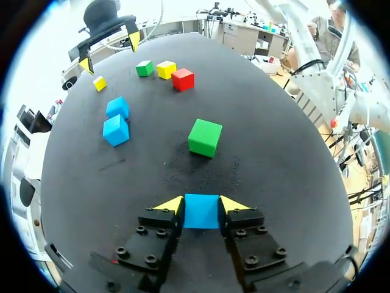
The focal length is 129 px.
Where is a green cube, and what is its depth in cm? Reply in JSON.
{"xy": [205, 137], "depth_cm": 13.6}
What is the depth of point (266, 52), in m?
1.56
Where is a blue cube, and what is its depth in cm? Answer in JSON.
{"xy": [201, 210], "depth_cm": 10.1}
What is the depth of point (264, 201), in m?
0.13
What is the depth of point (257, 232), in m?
0.06
